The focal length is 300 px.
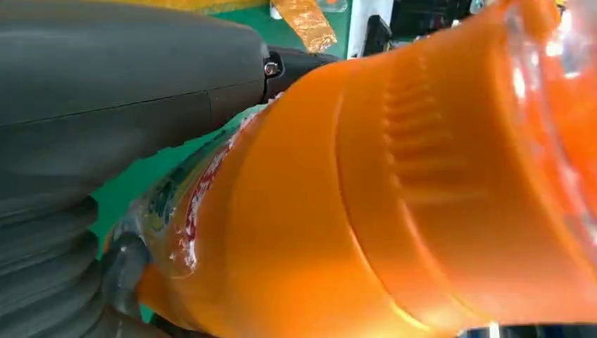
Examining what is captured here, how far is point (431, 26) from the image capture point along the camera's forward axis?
1639 mm

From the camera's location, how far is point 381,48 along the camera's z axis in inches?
39.78
